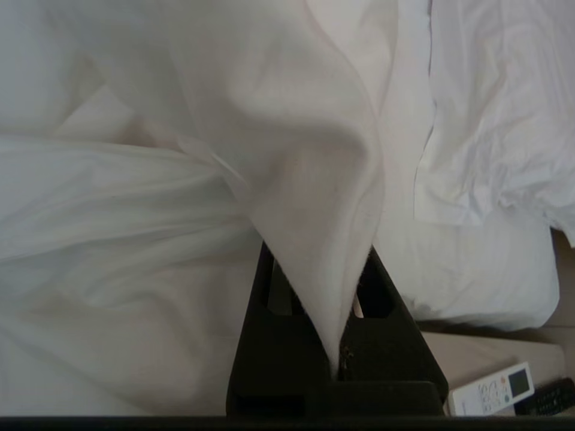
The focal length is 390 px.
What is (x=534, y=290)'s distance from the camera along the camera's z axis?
0.588 meters

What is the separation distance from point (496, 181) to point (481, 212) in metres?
0.040

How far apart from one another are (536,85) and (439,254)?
0.783 ft

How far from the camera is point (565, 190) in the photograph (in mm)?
519

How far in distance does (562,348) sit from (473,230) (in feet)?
1.368

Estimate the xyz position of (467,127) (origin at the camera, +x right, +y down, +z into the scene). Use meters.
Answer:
(0.223, -0.110, 0.482)

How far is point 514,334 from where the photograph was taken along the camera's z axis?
0.714 metres

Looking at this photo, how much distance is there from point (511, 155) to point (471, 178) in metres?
0.050

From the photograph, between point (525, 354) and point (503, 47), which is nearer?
point (503, 47)

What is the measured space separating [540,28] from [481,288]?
36.0 centimetres

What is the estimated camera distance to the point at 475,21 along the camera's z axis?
523mm

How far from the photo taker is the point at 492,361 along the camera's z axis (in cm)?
60.8

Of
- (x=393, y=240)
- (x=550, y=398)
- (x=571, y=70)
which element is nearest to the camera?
(x=393, y=240)

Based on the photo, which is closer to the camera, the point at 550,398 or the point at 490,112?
the point at 490,112

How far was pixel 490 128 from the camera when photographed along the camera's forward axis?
467mm

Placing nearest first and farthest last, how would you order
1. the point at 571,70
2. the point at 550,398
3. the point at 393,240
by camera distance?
the point at 393,240 → the point at 571,70 → the point at 550,398

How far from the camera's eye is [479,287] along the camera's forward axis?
53.4 cm

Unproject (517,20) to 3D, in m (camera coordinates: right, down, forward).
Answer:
(0.300, -0.254, 0.505)

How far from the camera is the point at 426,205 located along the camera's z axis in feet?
1.557

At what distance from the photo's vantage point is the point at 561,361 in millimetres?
714

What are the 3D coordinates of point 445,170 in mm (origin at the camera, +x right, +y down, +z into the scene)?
(195, -56, 481)

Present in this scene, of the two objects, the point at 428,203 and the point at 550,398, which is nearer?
the point at 428,203

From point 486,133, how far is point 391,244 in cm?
17.8
